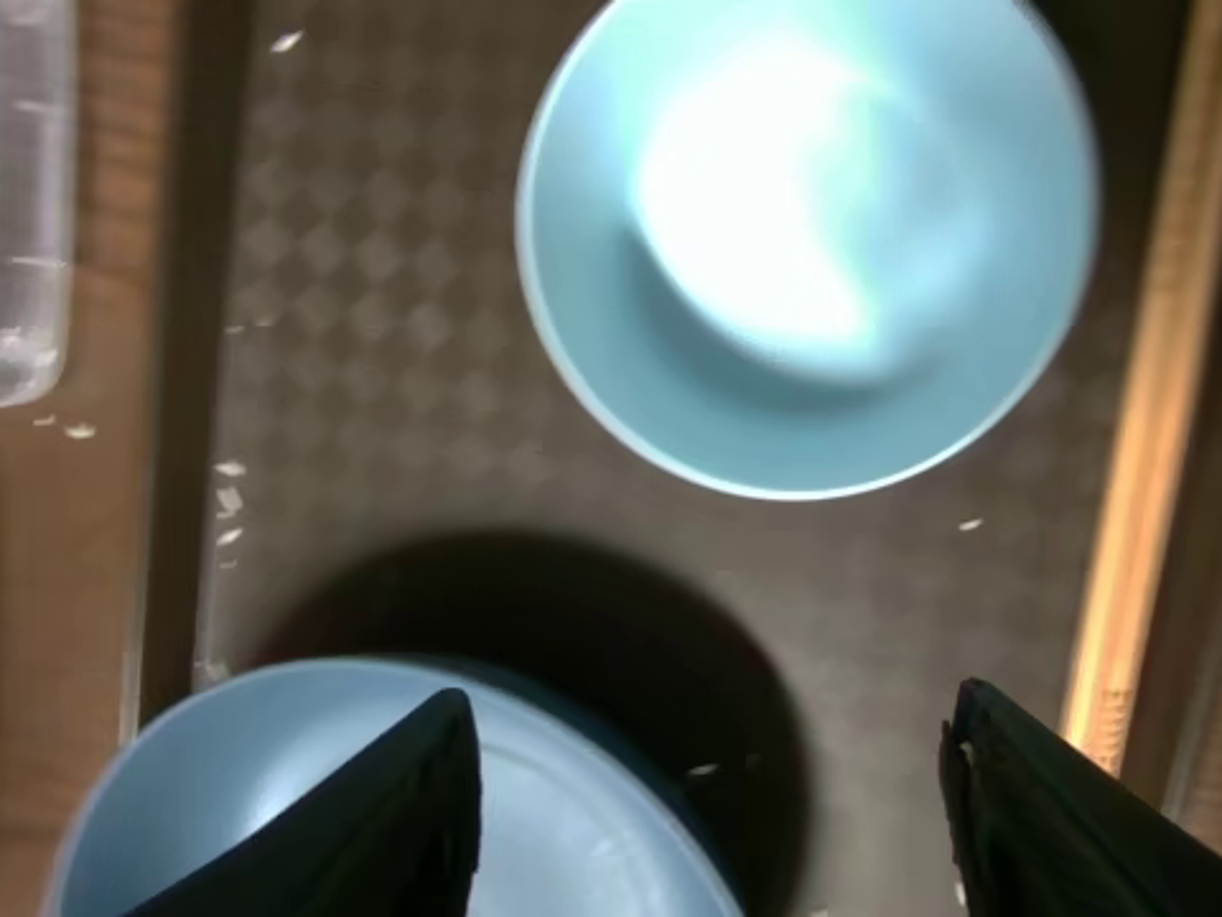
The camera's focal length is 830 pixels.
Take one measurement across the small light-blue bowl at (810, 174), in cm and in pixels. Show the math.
Real span ≈ 12.1 cm
Edge pixels: (518, 249), (1093, 249)
Apparent span = 1093 − 518 = 575 px
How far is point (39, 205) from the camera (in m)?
0.254
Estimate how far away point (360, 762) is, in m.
0.075
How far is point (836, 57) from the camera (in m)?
0.209
